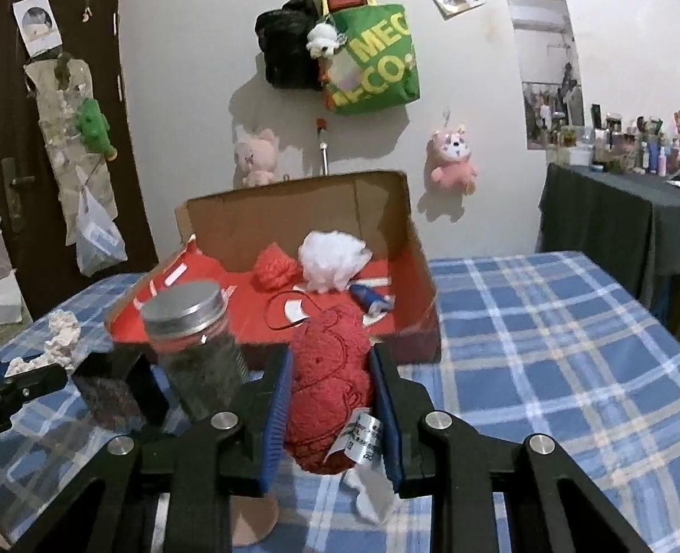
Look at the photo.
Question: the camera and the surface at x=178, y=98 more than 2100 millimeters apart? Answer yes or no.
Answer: no

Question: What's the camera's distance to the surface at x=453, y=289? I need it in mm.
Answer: The surface at x=453, y=289 sits about 431 millimeters away.

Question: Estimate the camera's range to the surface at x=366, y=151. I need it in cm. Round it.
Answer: It's 130 centimeters away.

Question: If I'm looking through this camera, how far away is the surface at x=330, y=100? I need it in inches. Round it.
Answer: The depth is 42 inches.

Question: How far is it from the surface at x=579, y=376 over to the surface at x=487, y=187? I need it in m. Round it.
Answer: Just about 1.19 meters.

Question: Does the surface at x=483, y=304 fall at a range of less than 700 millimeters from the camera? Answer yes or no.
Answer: yes

